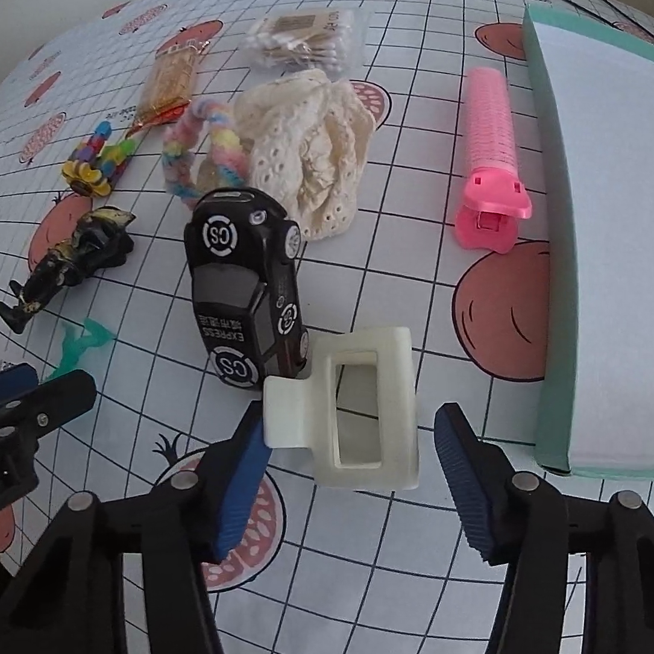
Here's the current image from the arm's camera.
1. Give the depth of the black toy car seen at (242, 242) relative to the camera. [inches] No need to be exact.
Around 4 inches.
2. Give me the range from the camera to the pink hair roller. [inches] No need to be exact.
Around 5 inches.
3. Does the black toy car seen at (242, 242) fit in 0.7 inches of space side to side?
No.
